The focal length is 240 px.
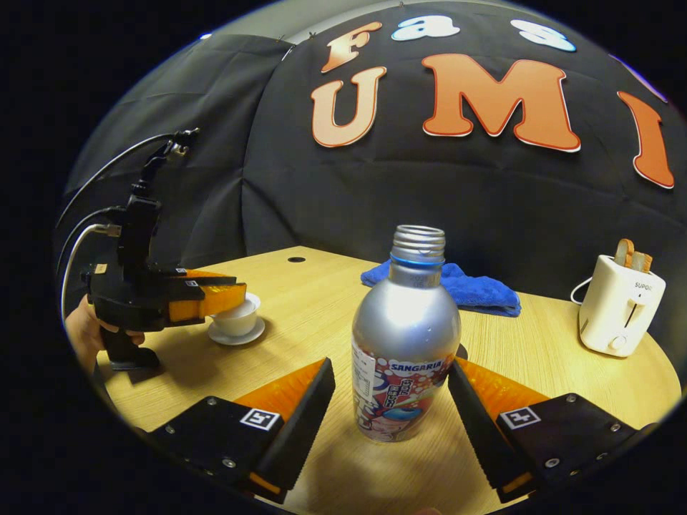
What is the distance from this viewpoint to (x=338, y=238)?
729 millimetres

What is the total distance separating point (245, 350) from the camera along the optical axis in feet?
0.903

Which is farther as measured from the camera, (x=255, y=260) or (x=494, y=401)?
(x=255, y=260)

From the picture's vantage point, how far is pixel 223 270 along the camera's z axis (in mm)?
600

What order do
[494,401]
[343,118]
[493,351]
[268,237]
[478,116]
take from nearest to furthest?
[494,401] → [493,351] → [478,116] → [343,118] → [268,237]

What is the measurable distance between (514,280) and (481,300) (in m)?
0.159

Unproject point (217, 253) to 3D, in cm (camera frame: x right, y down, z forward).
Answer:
(-51.9, -2.1, 83.6)

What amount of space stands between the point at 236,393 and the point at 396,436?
0.177m

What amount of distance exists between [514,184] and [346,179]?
1.465ft

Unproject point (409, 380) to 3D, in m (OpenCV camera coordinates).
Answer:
(0.031, 0.074, 0.101)

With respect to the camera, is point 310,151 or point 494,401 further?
point 310,151

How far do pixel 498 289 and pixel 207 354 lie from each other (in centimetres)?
54.8

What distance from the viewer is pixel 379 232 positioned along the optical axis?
0.634 m

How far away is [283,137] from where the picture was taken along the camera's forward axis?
2.390 feet

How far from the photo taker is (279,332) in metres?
0.326

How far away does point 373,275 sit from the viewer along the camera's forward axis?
51.2 centimetres

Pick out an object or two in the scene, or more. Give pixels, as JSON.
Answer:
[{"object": "smooth metal water bottle", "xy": [405, 343]}]

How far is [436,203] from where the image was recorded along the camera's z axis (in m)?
0.509
